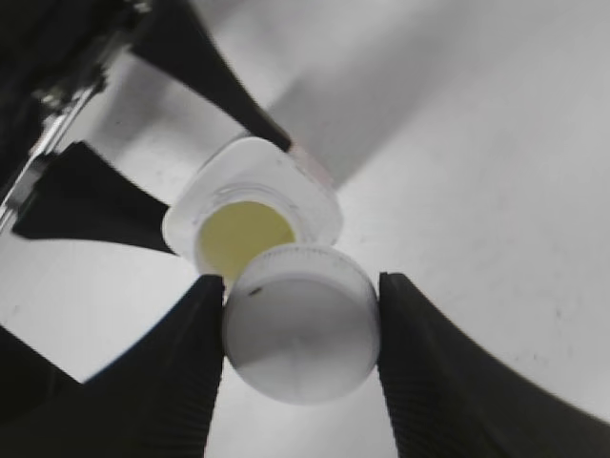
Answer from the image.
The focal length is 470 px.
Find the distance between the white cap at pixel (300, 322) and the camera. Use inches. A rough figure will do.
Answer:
4 inches.
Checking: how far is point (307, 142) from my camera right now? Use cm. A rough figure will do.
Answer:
26 centimetres, roughly.
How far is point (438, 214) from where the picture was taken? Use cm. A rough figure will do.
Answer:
Looks like 27 centimetres.
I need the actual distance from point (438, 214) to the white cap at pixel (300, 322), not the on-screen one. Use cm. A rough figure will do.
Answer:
About 18 centimetres apart.
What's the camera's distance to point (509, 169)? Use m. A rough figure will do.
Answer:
Close to 0.26 metres.
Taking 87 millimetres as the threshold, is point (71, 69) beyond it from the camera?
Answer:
yes
